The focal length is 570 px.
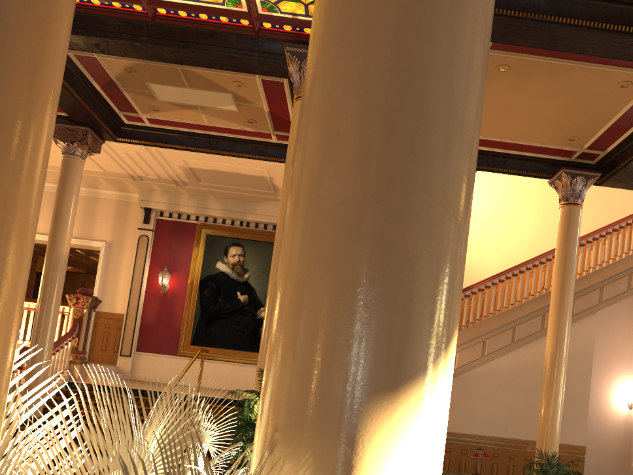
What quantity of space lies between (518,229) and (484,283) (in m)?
4.80

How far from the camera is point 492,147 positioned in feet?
31.6

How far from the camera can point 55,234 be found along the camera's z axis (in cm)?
1020

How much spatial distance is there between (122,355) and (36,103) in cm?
1430

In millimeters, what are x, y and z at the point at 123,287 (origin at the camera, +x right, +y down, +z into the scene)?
(-4941, 1325, 15225)

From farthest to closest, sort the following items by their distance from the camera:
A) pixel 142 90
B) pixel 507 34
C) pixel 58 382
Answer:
pixel 58 382
pixel 142 90
pixel 507 34

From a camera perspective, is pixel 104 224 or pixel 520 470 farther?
pixel 104 224

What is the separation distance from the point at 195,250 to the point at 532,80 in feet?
32.2

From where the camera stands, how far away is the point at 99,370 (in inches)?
529

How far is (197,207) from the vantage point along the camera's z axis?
1502 cm

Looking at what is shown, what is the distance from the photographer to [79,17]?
25.3 ft

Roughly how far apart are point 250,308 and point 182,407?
513 inches

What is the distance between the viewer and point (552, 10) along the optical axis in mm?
6025

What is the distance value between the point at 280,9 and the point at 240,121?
3283mm

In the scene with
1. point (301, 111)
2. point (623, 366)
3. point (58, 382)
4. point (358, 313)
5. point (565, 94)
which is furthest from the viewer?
point (623, 366)

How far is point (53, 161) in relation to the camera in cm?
1413

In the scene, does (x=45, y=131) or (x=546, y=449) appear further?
(x=546, y=449)

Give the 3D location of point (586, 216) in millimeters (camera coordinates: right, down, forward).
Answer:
(7330, -616, 15187)

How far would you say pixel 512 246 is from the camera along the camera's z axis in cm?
1507

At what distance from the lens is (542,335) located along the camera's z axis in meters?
10.8

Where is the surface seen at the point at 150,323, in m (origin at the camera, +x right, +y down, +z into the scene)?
(-4.18, 2.20, 14.73)

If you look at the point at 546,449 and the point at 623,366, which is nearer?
the point at 546,449

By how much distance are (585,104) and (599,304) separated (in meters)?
4.73
